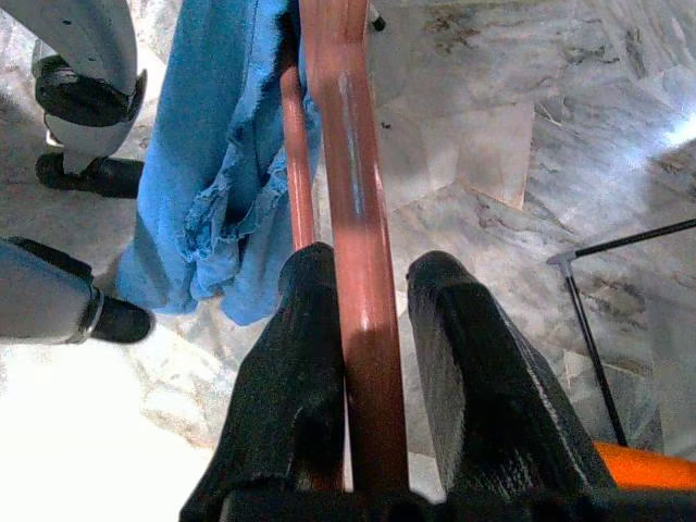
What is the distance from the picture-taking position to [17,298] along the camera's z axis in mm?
339

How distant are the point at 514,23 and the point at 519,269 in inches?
26.10

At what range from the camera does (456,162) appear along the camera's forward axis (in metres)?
1.004

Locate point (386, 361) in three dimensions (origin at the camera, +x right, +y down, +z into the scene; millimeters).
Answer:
(6, 17, 71)

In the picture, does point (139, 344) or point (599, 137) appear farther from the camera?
point (599, 137)

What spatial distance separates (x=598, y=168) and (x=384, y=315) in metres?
1.295

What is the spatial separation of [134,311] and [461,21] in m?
0.998

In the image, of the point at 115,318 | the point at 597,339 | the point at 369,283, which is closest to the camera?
the point at 369,283

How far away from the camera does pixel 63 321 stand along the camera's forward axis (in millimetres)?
424

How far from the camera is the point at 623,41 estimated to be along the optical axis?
1.302 m

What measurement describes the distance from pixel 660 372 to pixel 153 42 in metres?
1.347

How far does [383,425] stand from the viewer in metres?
0.069

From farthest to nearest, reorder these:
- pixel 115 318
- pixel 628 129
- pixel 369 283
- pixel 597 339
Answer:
pixel 628 129 > pixel 597 339 > pixel 115 318 > pixel 369 283

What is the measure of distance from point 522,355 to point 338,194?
0.040 metres

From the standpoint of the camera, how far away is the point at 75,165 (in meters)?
0.666

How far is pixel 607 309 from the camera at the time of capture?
3.496ft

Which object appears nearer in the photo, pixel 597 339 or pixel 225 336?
pixel 225 336

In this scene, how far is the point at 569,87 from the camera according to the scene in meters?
1.181

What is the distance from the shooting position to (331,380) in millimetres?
63

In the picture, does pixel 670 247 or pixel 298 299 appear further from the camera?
pixel 670 247

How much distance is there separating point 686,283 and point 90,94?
1.401 m

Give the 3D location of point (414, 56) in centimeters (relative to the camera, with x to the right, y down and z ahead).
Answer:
(16.0, -47.0, 102.4)

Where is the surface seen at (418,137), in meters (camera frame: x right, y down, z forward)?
(0.160, -0.268, 0.983)
